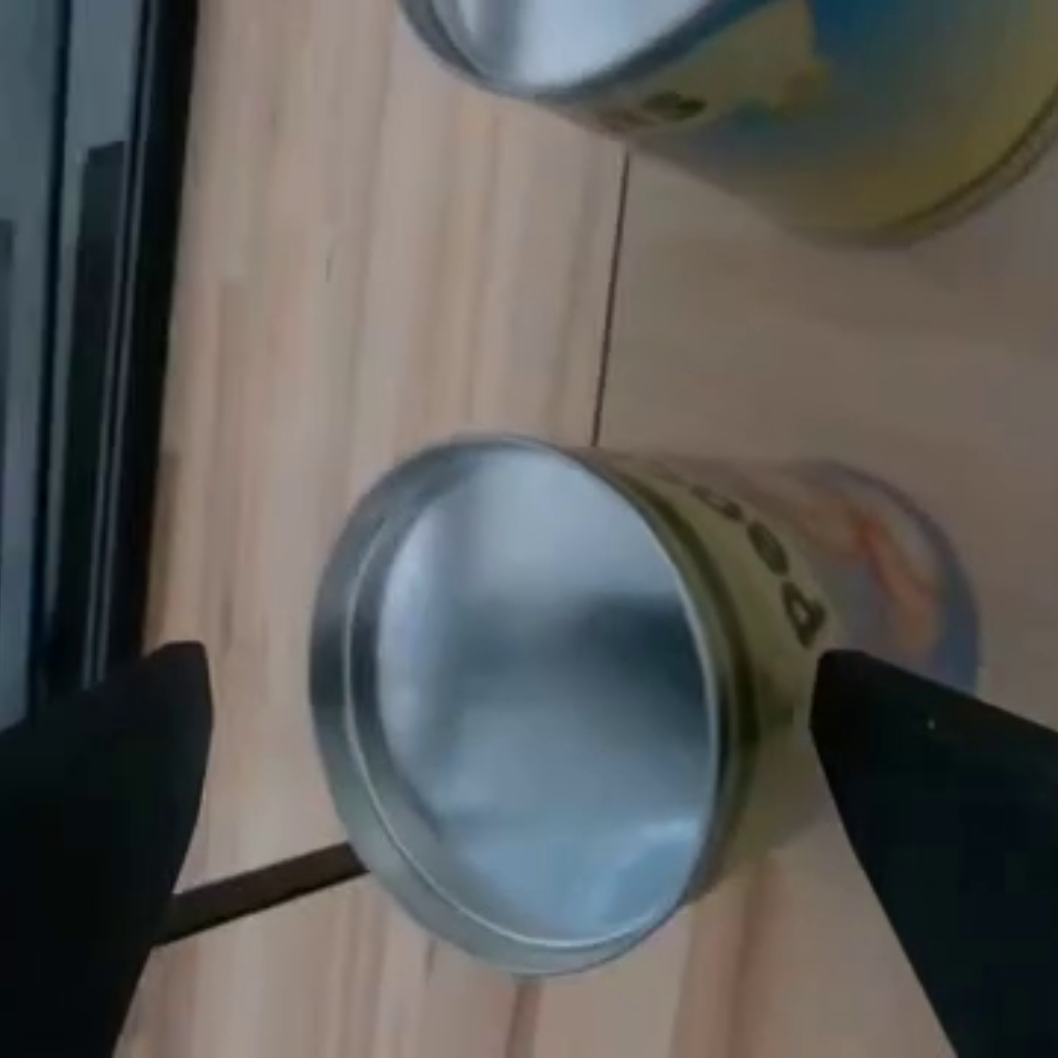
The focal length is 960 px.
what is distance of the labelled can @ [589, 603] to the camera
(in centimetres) ~10.8 cm
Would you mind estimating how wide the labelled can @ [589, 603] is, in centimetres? ~6.2 cm
